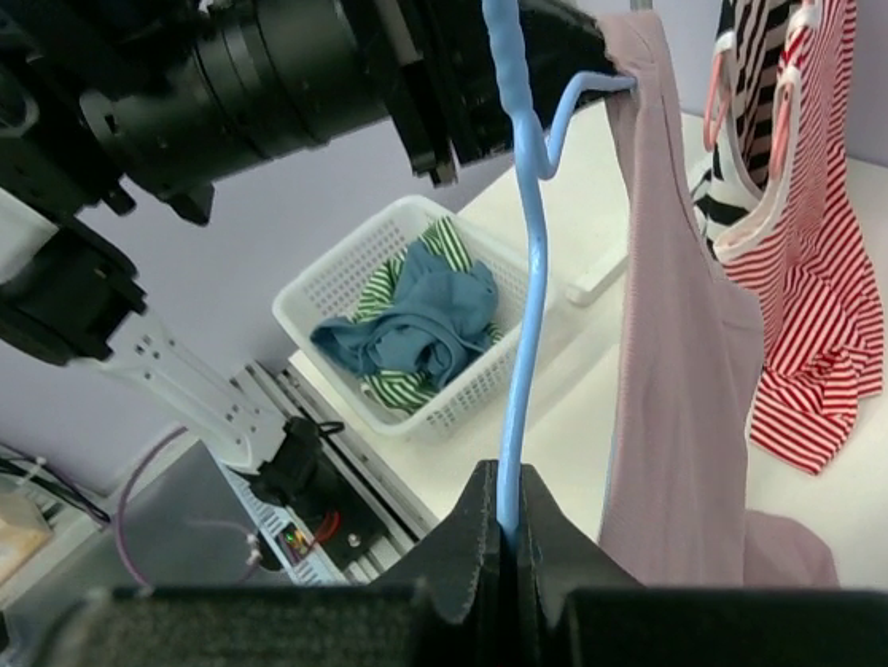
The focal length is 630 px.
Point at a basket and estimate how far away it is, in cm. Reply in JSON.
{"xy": [323, 293], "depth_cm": 87.8}
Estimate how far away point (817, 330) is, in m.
0.636
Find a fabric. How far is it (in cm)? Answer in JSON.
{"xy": [815, 349], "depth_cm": 62.9}
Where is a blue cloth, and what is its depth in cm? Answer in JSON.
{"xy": [433, 333], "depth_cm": 72.7}
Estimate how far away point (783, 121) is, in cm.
42.6
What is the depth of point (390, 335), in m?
0.729
